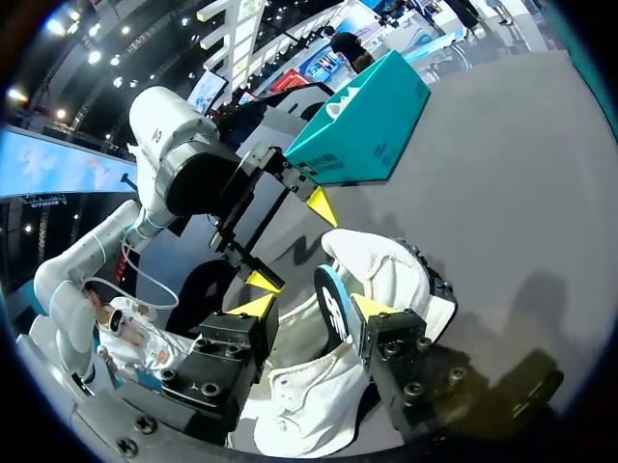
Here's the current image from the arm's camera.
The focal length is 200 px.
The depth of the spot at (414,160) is 31 centimetres.
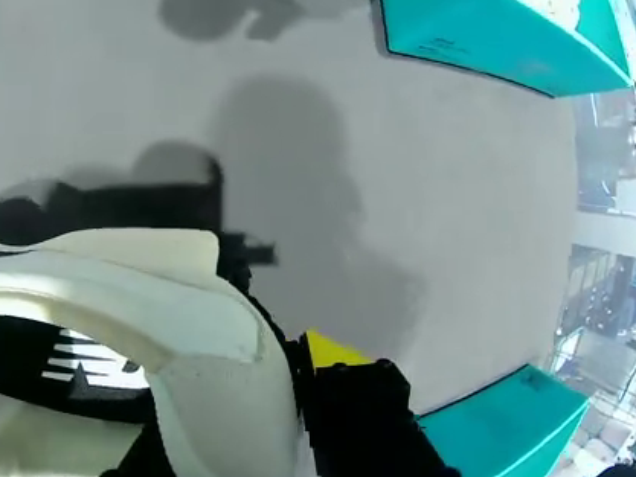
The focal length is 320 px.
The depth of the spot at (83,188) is 20 centimetres.
